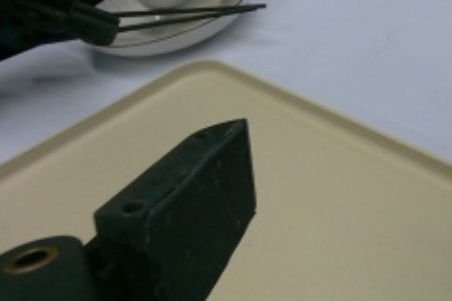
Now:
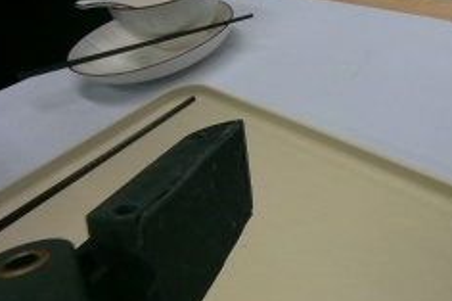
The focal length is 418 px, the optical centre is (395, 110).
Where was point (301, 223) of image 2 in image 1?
[319, 210]
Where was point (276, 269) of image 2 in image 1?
[293, 258]
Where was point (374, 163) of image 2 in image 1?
[397, 151]
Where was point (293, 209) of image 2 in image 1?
[311, 196]
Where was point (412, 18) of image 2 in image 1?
[436, 0]
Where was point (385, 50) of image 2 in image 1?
[408, 32]
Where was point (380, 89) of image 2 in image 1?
[402, 72]
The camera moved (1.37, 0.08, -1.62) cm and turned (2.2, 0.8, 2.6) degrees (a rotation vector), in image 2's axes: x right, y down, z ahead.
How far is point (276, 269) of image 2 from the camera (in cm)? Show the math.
Match in image 1: (293, 258)
Lens distortion: small
Corrected for the turn = (293, 258) rotated by (-2.2, -0.8, -2.6) degrees = (293, 282)
Parallax in x = 293 − 276 = 17 px
Pixels from centre = 293 − 395 = -102 px
Depth = (focal length × move right − pixels from centre × move ahead) / parallax = (418 × 1.37 − (-102) × (-1.62)) / 17 = (572.66 − 165.24) / 17 = 407.42 / 17 = 24.0 cm
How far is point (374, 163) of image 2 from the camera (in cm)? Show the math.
Match in image 1: (397, 151)
Lens distortion: small
Corrected for the turn = (397, 151) rotated by (-2.2, -0.8, -2.6) degrees = (393, 167)
Parallax in x = 393 − 374 = 19 px
Pixels from centre = 393 − 395 = -2 px
Depth = (focal length × move right − pixels from centre × move ahead) / parallax = (418 × 1.37 − (-2) × (-1.62)) / 19 = (572.66 − 3.24) / 19 = 569.42 / 19 = 30.0 cm
